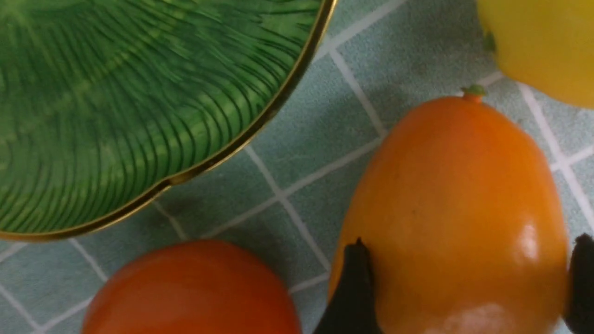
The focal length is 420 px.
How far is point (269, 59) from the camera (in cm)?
13.9
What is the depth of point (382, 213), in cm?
11.5
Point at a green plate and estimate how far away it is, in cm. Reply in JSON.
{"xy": [116, 106], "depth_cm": 16.7}
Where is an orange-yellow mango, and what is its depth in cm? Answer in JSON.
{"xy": [455, 208], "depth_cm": 10.6}
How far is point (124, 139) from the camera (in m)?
0.17
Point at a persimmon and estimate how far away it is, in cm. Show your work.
Location: (190, 292)
Endpoints: (104, 286), (284, 286)
Size in pixels = 284 − 104 = 180 px
Physical size ≈ 6.3 cm
Distance from the camera = focal length × physical size ÷ size in pixels = 420 × 6.3 ÷ 180 = 14.7 cm
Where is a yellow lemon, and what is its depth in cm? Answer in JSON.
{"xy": [543, 42], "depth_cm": 10.2}
